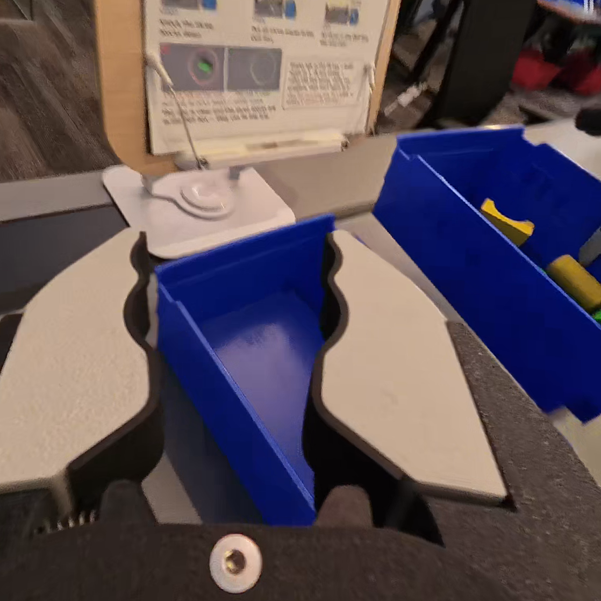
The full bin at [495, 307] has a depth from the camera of 42.9 centimeters.
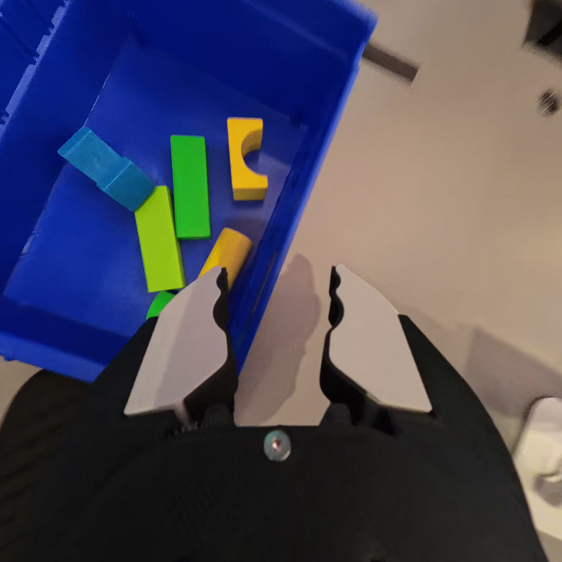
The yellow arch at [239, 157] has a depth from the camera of 20.1 centimeters.
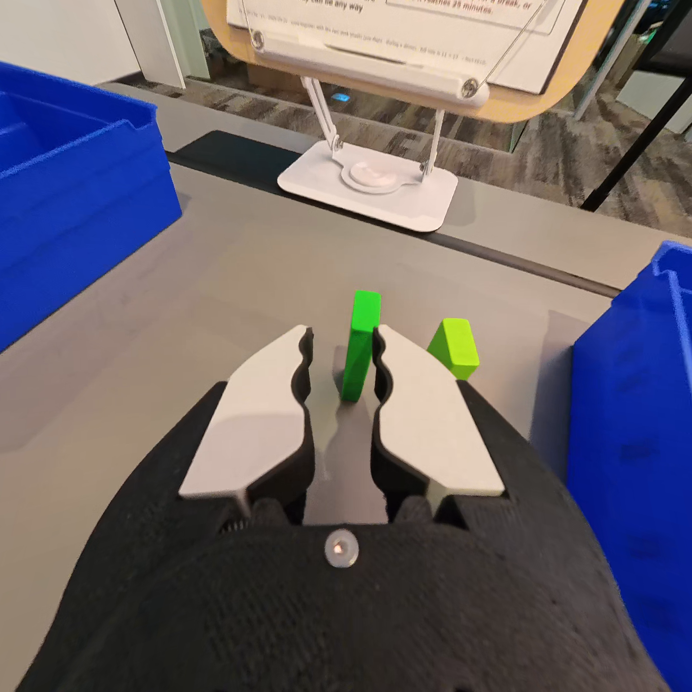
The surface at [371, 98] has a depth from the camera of 271.2 centimeters.
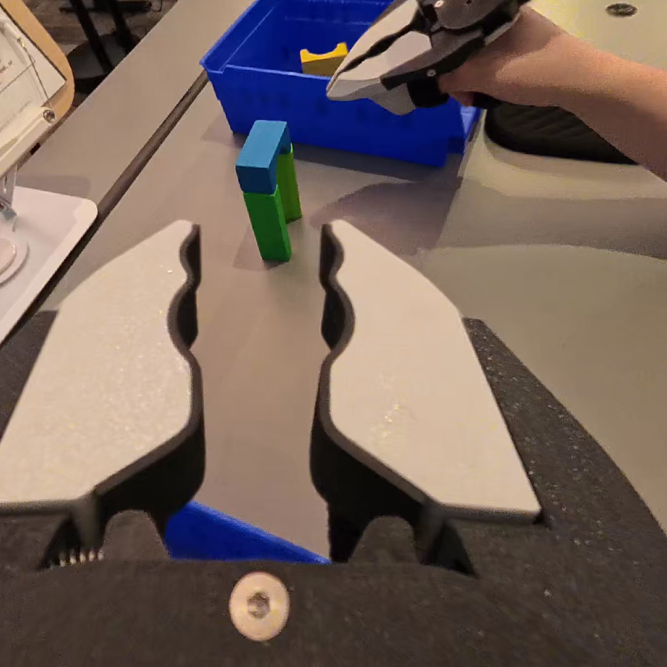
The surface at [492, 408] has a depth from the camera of 8.3 centimeters.
